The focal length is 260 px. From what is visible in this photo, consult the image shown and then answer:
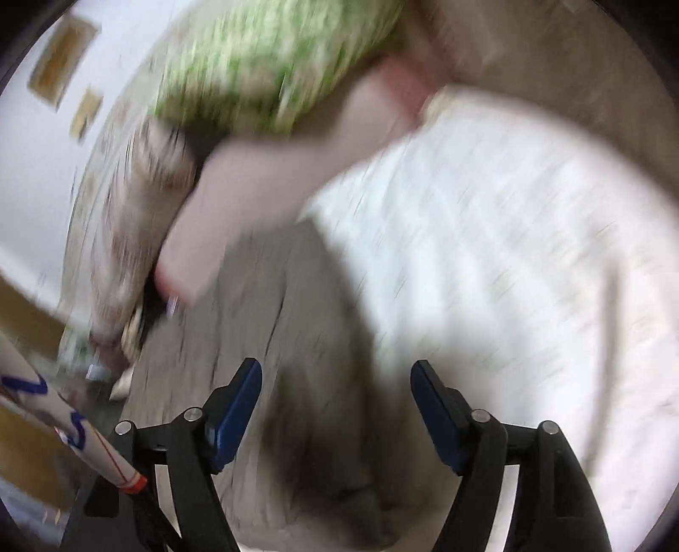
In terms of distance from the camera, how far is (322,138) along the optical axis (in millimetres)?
419

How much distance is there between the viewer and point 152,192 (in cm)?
43.5

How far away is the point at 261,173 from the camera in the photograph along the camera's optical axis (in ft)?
1.51

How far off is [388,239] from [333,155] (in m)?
0.24

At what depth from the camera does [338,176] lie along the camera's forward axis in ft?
1.51

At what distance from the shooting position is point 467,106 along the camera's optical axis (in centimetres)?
33.2

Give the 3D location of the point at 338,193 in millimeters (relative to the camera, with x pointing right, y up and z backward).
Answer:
(4, 177, -444)

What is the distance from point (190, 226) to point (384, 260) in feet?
1.53

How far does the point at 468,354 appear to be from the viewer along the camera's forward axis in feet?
0.61

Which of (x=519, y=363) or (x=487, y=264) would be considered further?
(x=487, y=264)

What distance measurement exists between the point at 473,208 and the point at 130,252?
0.73 metres

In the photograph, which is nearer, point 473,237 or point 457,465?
point 457,465

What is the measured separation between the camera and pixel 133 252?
20.48 inches

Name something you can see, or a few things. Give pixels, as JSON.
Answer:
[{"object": "jacket", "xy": [272, 340]}, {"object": "white tube", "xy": [64, 429]}]

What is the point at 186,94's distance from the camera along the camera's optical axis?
0.982ft

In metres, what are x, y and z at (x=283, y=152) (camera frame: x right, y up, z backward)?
(-0.099, 0.266, -0.436)

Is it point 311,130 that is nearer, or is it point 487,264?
point 487,264

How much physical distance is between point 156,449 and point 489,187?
342 millimetres
